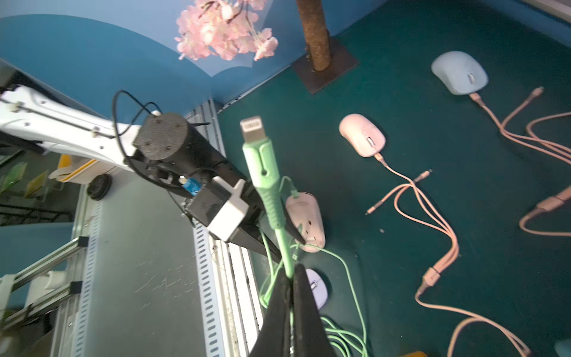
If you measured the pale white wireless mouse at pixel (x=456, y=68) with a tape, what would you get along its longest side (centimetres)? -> 10.2
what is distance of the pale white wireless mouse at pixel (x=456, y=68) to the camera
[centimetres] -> 40.0
